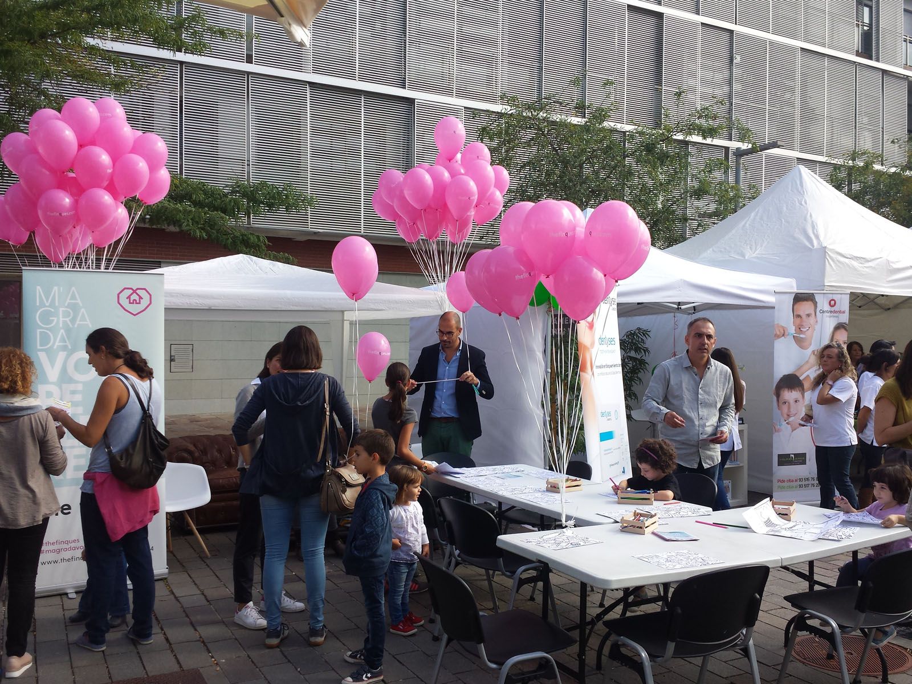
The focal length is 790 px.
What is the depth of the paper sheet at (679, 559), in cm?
322.3
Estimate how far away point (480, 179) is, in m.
7.135
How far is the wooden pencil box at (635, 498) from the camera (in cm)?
435.5
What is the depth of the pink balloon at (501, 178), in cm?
750.4
